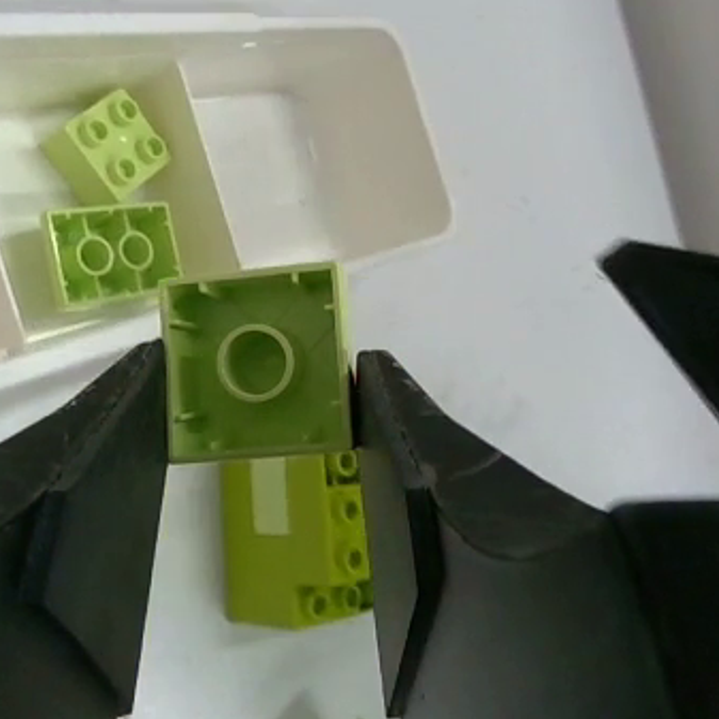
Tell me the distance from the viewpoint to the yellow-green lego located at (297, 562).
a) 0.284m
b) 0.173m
a
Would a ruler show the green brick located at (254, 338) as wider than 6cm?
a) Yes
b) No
b
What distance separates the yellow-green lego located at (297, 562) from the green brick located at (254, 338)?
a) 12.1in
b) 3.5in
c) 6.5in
c
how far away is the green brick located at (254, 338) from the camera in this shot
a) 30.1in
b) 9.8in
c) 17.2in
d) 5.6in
d
